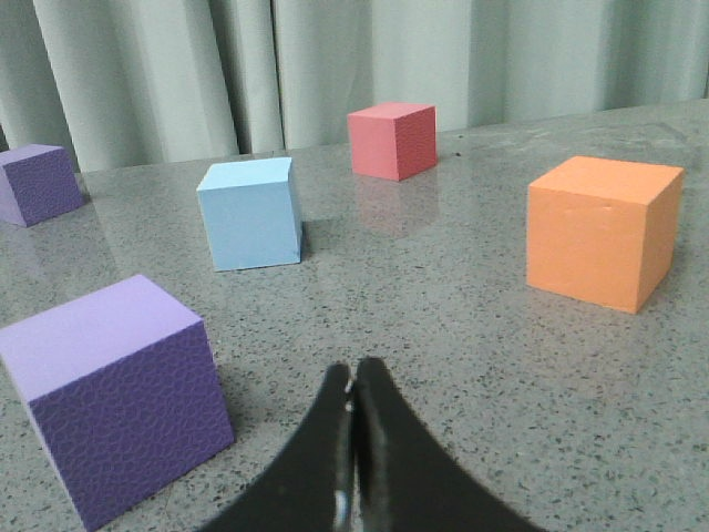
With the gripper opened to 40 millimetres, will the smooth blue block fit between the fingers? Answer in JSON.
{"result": false}
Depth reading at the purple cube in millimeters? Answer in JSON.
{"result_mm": 189}
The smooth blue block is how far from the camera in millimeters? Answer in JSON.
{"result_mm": 363}
